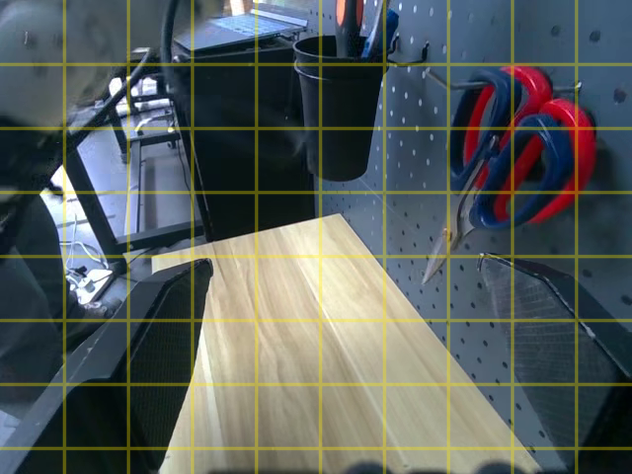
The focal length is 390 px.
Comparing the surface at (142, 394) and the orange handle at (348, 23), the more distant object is the orange handle at (348, 23).
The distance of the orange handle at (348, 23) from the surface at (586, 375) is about 317 millimeters.
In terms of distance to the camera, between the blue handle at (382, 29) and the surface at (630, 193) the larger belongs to the blue handle at (382, 29).
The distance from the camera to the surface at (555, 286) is 76 millimeters.
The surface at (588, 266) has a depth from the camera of 221 millimeters.
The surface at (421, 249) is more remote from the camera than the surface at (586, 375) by 341 millimeters.
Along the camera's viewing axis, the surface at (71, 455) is 56 millimeters out.
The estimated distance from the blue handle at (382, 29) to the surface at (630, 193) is 194 millimeters.
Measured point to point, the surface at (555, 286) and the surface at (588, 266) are 182 millimeters apart.
